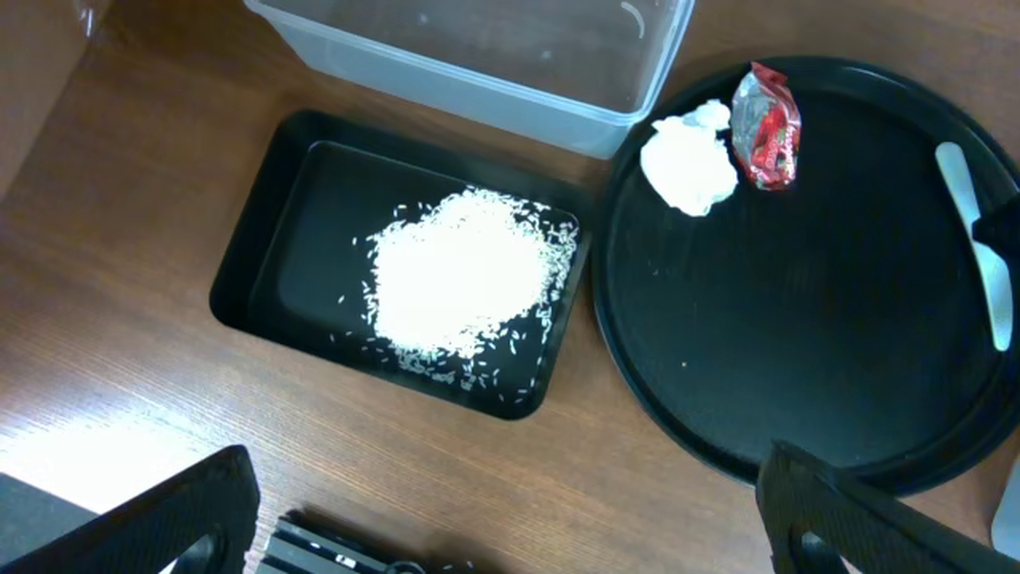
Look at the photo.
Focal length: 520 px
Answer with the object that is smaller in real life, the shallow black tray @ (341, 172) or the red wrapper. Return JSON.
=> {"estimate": "red wrapper"}
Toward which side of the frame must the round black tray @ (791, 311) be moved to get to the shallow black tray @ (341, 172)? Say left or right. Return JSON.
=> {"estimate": "left"}
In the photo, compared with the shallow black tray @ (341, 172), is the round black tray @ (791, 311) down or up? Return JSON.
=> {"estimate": "down"}
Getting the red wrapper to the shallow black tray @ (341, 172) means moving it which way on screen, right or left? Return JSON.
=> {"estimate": "left"}
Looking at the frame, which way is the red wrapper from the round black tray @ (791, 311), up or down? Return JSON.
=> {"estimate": "up"}
